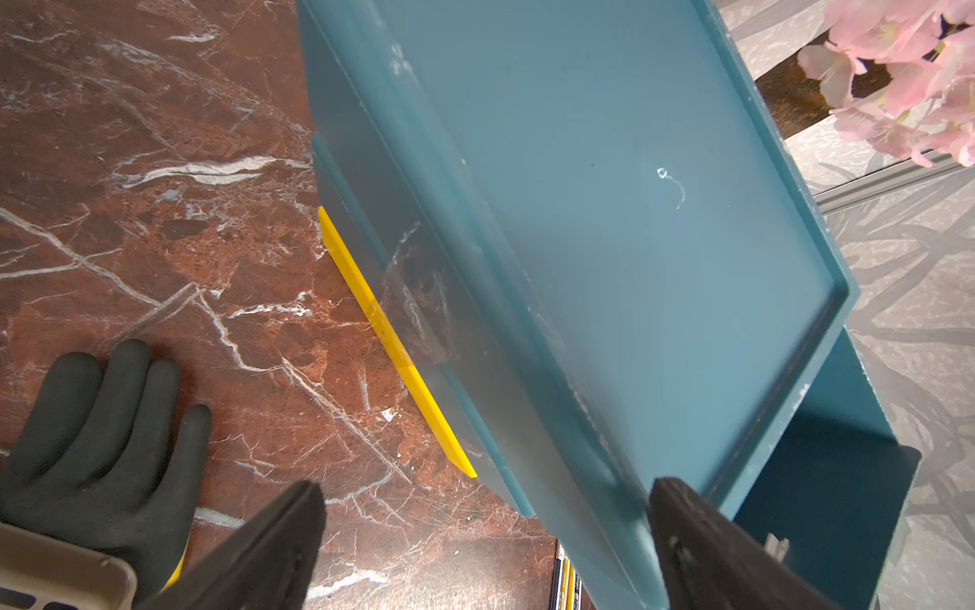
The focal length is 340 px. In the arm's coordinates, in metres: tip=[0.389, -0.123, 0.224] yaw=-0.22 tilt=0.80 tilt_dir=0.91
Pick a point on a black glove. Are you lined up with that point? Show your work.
Black glove: at (93, 488)
Going straight down, the gripper lands at: (382, 427)
Error right in the image ~ -0.163 m
Error up in the image ~ -0.023 m
Image right, in the arm's axes = (cos(yaw), sin(yaw)) = (cos(-0.22), sin(-0.22)) = (0.976, -0.218)
Image up, in the arm's axes = (-sin(yaw), cos(yaw)) = (0.218, 0.976)
Move = error right * image right + error up * image up = -0.163 * (0.976, -0.218) + (-0.023) * (0.218, 0.976) = (-0.164, 0.013) m
New position = tip + move = (0.389, -0.123) + (-0.164, 0.013) = (0.225, -0.110) m
Length of the move = sqrt((-0.164)**2 + 0.013**2) = 0.165 m
Lined up (within 0.02 m)? 0.165 >= 0.02, so no
